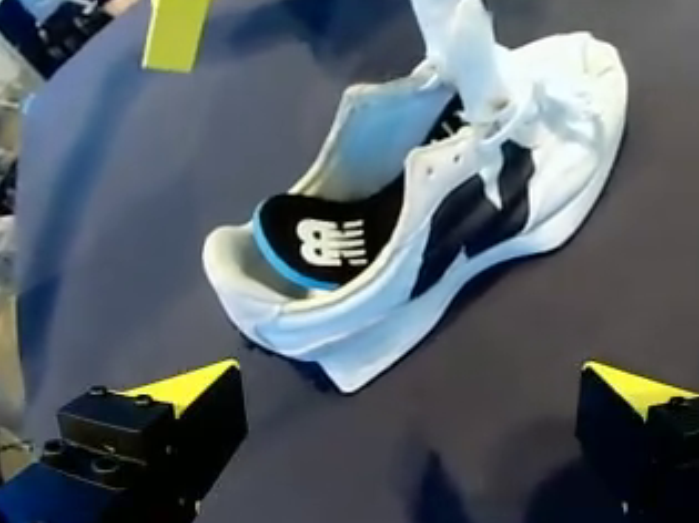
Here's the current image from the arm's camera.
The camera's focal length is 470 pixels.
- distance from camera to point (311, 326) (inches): 8.7
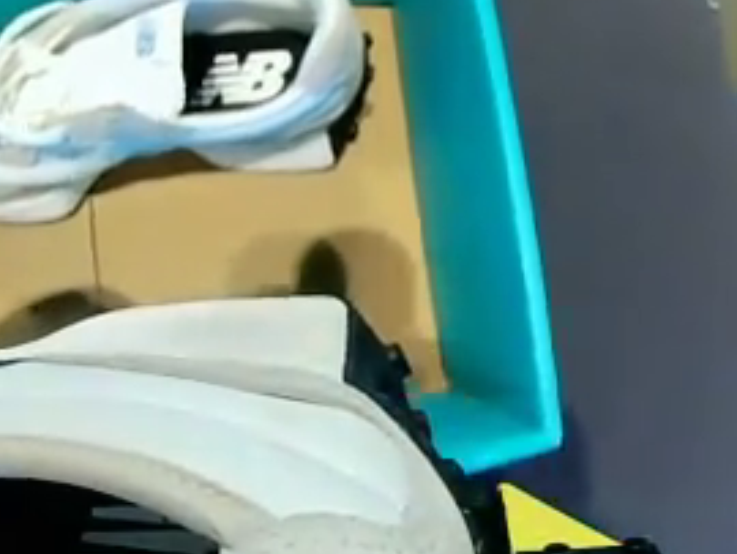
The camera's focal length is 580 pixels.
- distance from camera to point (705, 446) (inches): 15.9
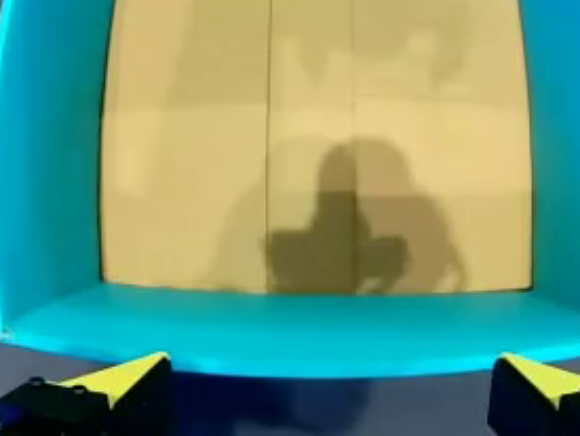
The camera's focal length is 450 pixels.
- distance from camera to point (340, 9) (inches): 12.9
